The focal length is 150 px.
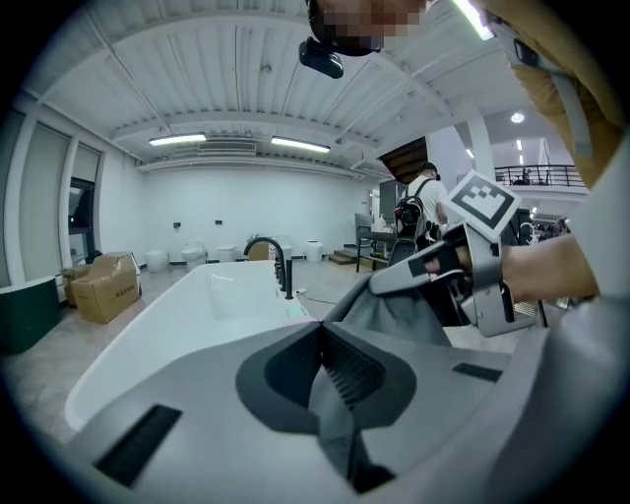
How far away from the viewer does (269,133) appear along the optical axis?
2396 mm

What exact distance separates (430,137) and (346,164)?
222.5 centimetres

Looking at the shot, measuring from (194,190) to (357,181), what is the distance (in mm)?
4753

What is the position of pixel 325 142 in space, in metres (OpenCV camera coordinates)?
(0.131, -2.446, 2.899)

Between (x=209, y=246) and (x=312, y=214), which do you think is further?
(x=312, y=214)

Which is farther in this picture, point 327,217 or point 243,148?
point 327,217

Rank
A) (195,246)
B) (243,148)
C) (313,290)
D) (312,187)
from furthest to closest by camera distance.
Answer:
1. (312,187)
2. (195,246)
3. (243,148)
4. (313,290)

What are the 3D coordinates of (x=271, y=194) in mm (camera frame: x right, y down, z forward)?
(-1260, -1484, 3644)

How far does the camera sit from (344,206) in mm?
4531

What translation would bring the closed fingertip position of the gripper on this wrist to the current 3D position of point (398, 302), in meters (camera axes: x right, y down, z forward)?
(0.088, 0.010, 0.053)

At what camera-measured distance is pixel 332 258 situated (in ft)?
12.682

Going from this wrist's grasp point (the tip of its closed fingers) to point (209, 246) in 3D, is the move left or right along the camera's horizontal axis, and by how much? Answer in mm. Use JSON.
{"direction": "left", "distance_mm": 2755}

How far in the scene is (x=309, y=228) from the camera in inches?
165.17

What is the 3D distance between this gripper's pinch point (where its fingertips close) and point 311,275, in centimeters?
278.1

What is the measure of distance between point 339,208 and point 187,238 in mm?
4275

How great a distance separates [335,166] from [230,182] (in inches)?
114.08

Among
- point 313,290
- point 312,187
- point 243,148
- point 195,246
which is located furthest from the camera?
point 312,187

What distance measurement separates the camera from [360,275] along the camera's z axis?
107.22 inches

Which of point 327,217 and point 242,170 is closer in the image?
point 242,170

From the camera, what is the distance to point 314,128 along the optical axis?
2248 mm

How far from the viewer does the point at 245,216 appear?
348.1 cm

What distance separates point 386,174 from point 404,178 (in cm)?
108.1

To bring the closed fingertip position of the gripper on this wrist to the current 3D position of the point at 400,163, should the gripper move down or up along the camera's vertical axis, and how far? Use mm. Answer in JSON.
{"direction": "up", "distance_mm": 2153}

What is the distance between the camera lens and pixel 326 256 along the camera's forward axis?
4394 mm

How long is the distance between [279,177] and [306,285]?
297.5 cm

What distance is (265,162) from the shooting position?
10.143 ft

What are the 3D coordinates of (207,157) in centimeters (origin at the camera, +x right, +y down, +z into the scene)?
(-244.6, -203.4, 246.9)
